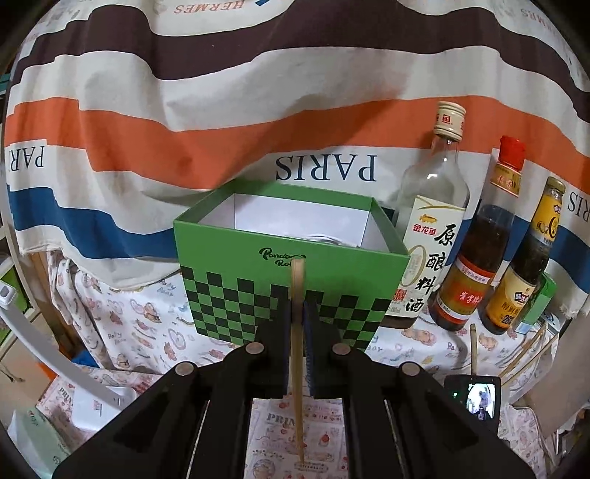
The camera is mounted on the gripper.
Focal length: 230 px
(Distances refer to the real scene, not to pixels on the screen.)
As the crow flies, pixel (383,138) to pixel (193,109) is 21.1 cm.
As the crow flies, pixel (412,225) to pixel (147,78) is 29.5 cm.
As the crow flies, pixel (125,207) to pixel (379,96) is 30.3 cm.
